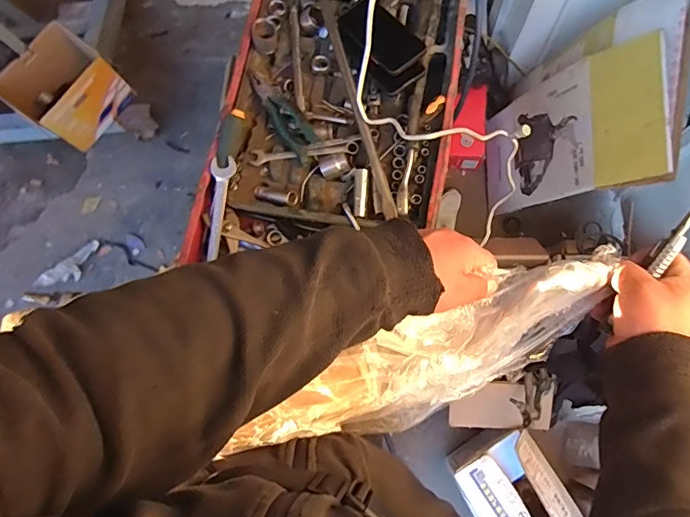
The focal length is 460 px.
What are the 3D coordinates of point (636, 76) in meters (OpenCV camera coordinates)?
(0.672, -0.418, 0.994)

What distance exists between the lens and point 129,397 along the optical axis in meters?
0.301

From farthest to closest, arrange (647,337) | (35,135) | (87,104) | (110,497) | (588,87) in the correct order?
1. (35,135)
2. (87,104)
3. (588,87)
4. (647,337)
5. (110,497)

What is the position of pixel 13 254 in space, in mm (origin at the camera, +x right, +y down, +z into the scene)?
(-1066, -17, 1616)

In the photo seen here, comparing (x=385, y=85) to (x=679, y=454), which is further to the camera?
(x=385, y=85)

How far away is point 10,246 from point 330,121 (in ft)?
4.417

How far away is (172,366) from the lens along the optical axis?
313 millimetres

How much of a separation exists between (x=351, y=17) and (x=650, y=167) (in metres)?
0.727

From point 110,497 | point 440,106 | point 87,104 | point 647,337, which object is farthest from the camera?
point 87,104

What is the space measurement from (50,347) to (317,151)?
21.61 inches

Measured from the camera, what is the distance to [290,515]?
28.5 centimetres

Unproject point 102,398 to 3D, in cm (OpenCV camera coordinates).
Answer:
(-14.3, 8.3, 29.4)

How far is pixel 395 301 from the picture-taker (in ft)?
1.276

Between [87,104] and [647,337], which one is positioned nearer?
[647,337]

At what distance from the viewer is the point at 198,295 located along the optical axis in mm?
329

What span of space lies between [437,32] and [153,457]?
2.557 ft

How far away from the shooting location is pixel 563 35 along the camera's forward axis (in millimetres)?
1317

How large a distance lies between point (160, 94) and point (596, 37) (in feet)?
4.983

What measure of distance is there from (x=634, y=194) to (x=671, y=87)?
46.7 centimetres

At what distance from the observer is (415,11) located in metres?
0.830

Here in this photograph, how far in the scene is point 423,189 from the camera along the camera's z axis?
738 millimetres

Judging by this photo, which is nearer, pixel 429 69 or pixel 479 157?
pixel 429 69

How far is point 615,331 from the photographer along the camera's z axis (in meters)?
0.417
